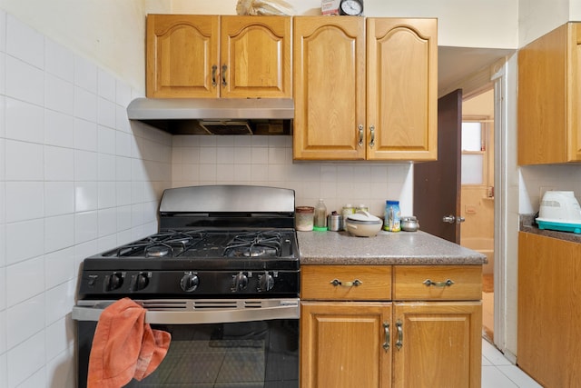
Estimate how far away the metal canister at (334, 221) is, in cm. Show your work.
Endpoints: (335, 210), (335, 231)
True size ≈ 12.8 cm
Size in pixels = 231 − 210 = 21 px
Focal length ≈ 270 px
Distance from the camera = focal length × true size ÷ size in pixels = 270 × 12.8 ÷ 21 = 164.6 cm
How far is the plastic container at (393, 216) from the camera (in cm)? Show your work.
Endpoints: (392, 200), (391, 232)
True size ≈ 19.6 cm
Size in pixels = √((392 − 391)² + (232 − 200)²) = 32 px
Distance from the camera = focal length × true size ÷ size in pixels = 270 × 19.6 ÷ 32 = 165.4 cm
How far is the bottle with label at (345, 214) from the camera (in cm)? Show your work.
Endpoints: (353, 206), (343, 229)
True size ≈ 16.1 cm
Size in pixels = √((353 − 343)² + (229 − 206)²) = 25 px
Distance from the camera = focal length × true size ÷ size in pixels = 270 × 16.1 ÷ 25 = 173.9 cm
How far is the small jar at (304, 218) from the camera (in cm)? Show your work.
Endpoints: (304, 206), (304, 231)
True size ≈ 15.7 cm
Size in pixels = 231 − 206 = 25 px
Distance from the camera = focal length × true size ÷ size in pixels = 270 × 15.7 ÷ 25 = 169.6 cm
